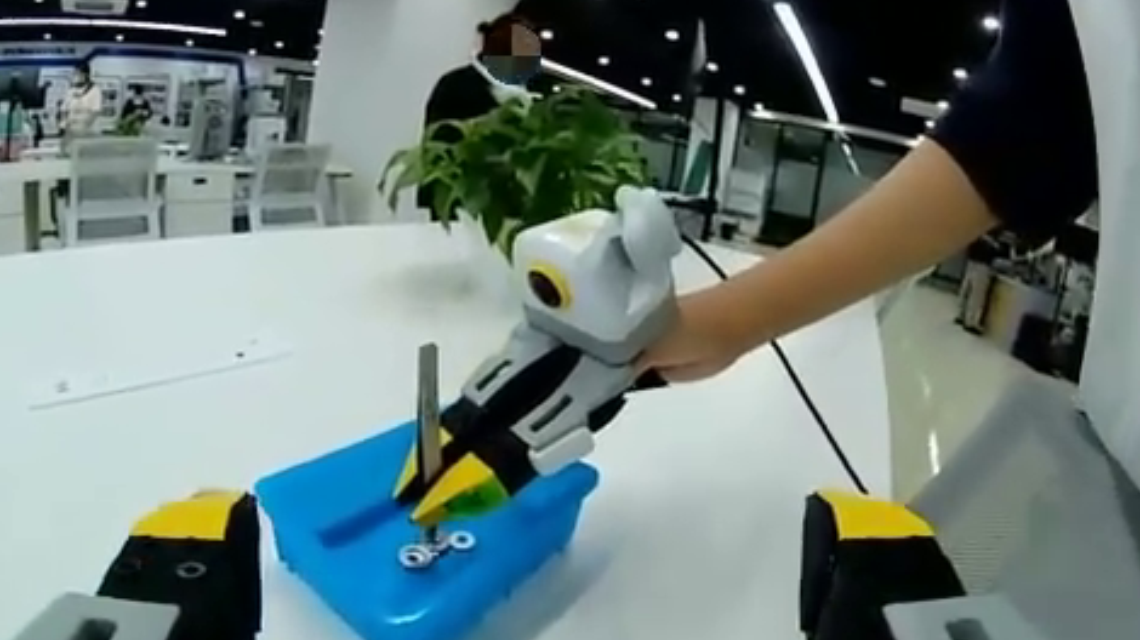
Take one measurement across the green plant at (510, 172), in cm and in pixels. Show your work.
Physical size ≈ 33.6 cm
Edge pixels: (430, 211), (622, 120)
Size in pixels = √((622 − 430)² + (211 − 120)²) = 212 px
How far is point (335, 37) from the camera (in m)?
3.418
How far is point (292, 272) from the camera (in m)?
0.770
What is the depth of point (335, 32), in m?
3.413
